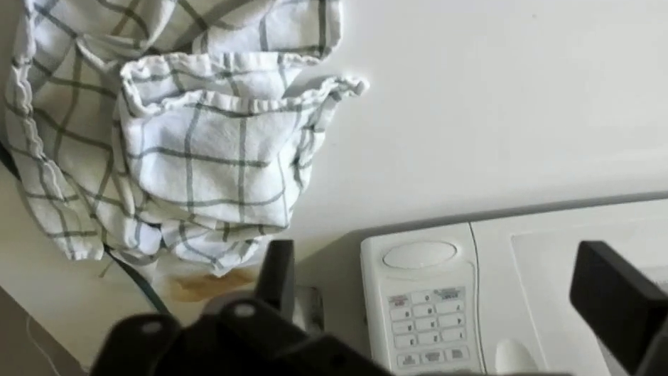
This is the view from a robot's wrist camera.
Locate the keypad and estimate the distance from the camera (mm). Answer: (428, 317), 427 mm
